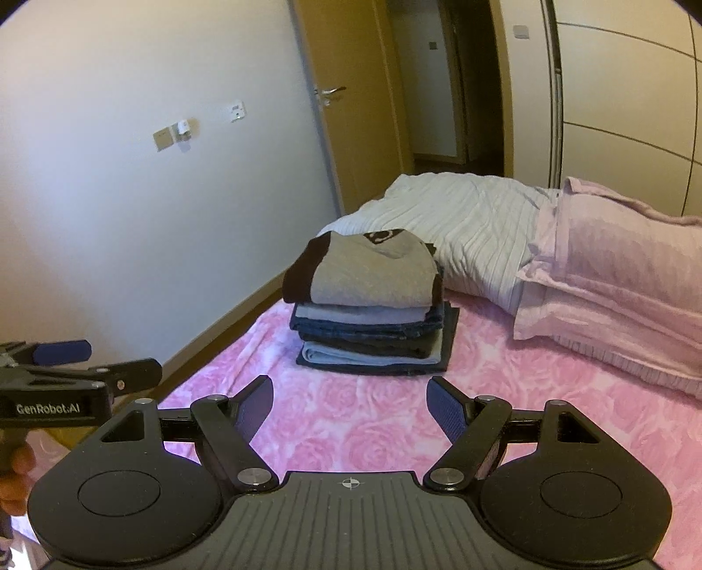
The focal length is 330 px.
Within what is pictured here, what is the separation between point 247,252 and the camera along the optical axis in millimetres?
1722

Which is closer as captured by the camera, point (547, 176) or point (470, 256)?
point (470, 256)

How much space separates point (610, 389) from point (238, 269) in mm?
1687

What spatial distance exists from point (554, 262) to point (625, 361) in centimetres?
28.4

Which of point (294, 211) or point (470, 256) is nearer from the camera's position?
point (470, 256)

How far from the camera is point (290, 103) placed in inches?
62.25

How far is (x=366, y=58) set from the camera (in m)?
1.78

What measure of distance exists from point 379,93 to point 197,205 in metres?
1.52

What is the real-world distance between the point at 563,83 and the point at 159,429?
7.129 feet

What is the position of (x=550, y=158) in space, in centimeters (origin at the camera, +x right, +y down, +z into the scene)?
(121.1, -88.5, 160.3)

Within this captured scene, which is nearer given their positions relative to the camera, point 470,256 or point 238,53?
point 470,256

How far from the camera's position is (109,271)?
44.31 inches

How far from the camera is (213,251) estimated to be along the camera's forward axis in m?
1.54

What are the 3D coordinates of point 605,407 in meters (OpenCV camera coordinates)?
(0.517, 0.209, 0.503)

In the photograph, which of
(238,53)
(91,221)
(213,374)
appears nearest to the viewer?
(213,374)

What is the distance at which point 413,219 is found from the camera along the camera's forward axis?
0.92 metres

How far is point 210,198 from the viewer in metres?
1.44

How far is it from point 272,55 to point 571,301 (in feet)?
5.74

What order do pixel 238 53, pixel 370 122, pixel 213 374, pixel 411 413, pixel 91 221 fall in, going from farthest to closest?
pixel 370 122
pixel 238 53
pixel 91 221
pixel 213 374
pixel 411 413

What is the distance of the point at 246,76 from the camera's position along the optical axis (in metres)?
1.30

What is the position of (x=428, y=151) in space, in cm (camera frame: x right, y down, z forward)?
(78.7, -155.9, 304.8)

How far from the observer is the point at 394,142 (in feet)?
7.73

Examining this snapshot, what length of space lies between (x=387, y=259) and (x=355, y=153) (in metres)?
1.69
